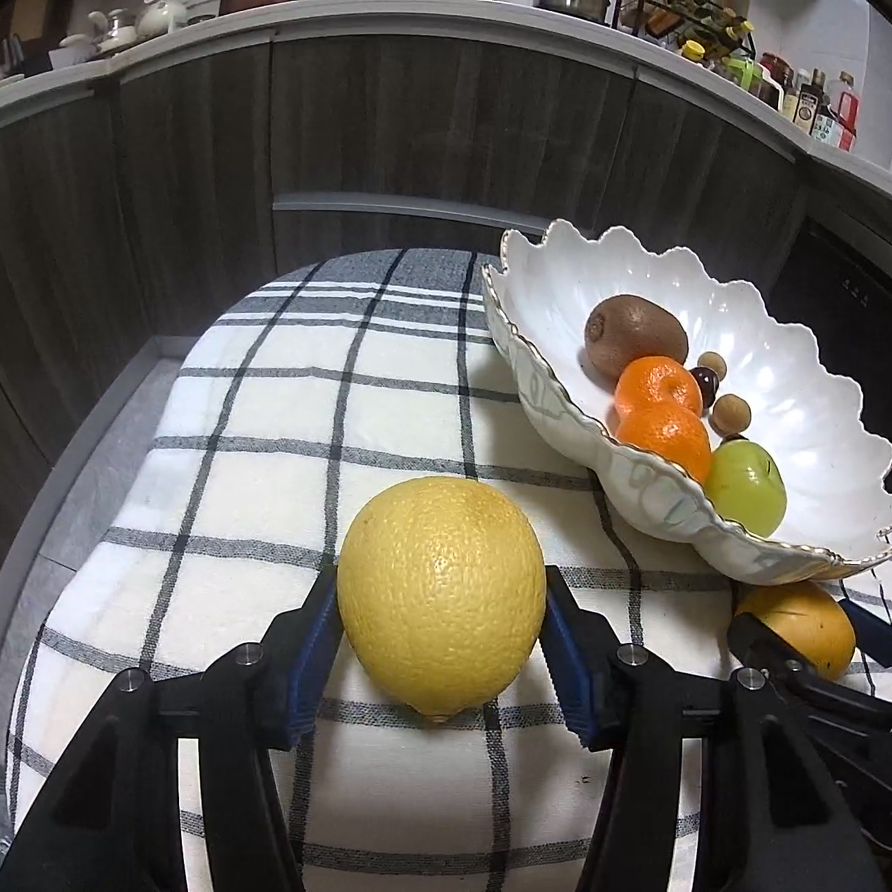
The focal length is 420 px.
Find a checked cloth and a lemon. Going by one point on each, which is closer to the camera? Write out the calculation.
Checked cloth: at (358, 376), depth ≈ 22.3 cm
Lemon: at (442, 583), depth ≈ 8.8 cm
Compare the depths: 8.8 < 22.3
Closer to the camera: lemon
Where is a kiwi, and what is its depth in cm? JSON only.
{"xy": [624, 329], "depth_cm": 20.3}
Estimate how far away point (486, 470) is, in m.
0.192
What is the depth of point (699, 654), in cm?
14.1
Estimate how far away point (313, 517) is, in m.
0.164
